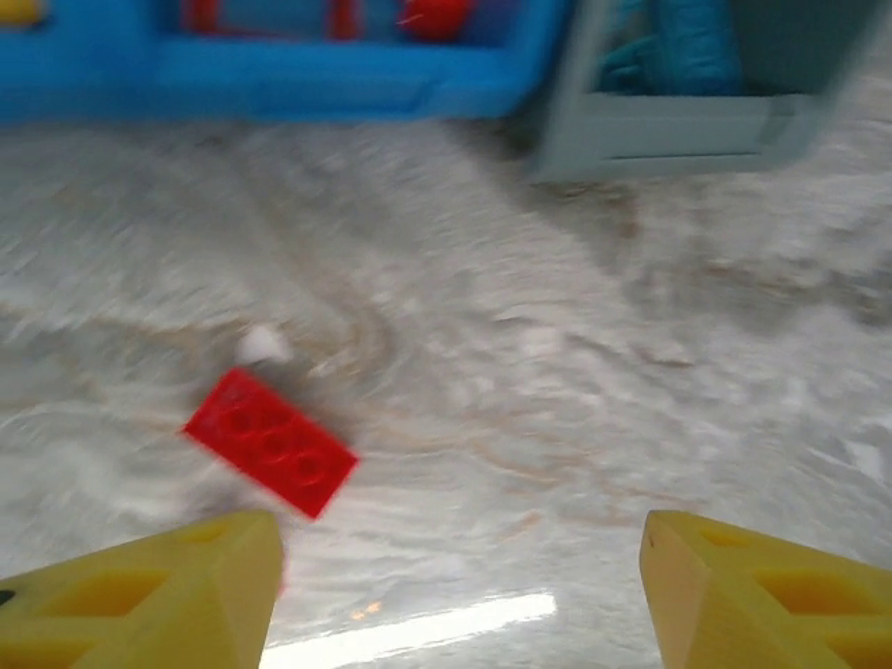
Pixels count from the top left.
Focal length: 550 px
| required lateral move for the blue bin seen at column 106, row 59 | left |
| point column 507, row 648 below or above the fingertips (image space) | below |
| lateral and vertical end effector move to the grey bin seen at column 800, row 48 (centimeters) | right 16.5, up 8.4 |
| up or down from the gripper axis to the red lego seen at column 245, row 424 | down |
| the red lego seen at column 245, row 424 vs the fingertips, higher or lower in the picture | higher |
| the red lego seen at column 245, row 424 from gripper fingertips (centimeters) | 14.6 |
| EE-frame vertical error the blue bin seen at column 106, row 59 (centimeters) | up 7.7 |
